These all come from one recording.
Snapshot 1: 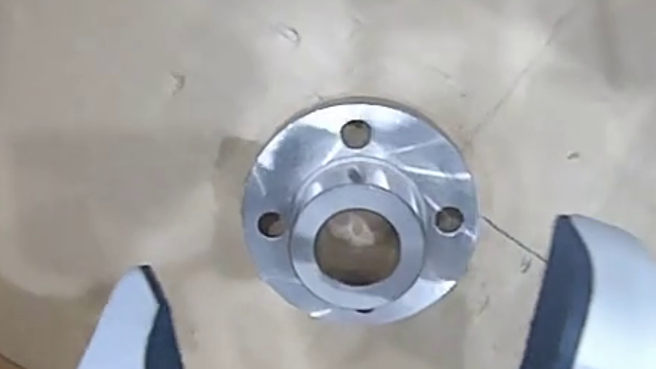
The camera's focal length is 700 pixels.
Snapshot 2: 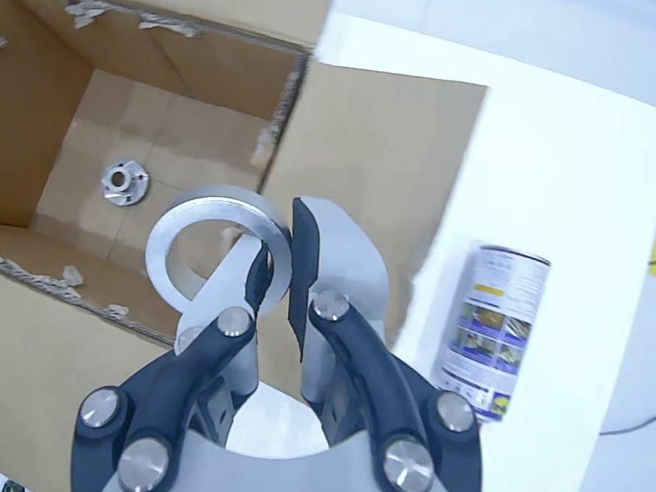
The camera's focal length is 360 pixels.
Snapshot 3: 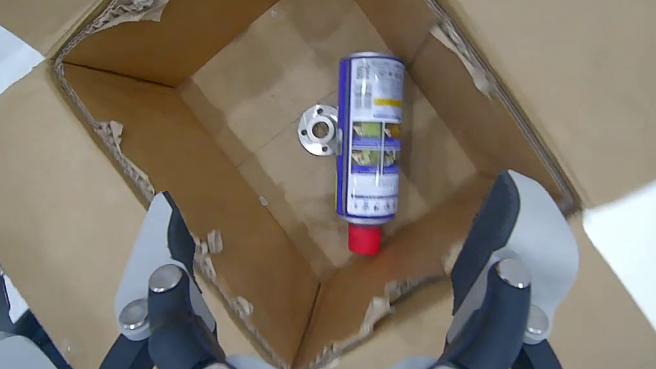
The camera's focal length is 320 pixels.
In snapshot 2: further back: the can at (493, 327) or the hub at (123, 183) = the hub
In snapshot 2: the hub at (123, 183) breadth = 56mm
